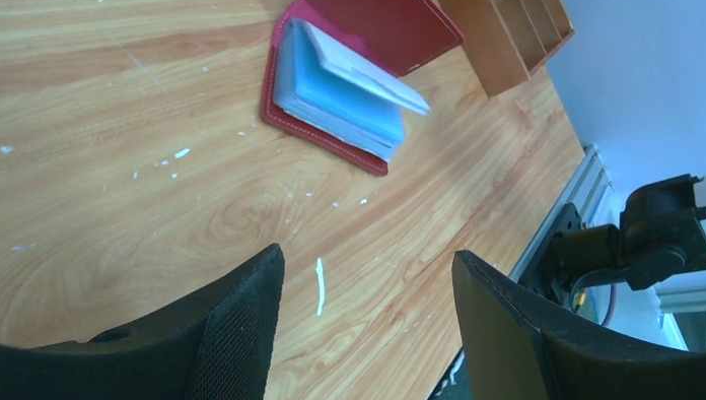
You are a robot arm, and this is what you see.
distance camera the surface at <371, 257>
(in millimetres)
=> 296 mm
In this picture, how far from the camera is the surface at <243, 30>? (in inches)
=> 10.8 in
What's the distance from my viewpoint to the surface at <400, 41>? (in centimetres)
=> 31.0 cm
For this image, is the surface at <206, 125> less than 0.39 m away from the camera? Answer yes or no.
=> yes
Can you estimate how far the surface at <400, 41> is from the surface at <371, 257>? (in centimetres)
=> 15.3 cm
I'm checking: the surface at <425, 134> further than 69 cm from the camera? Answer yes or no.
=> no
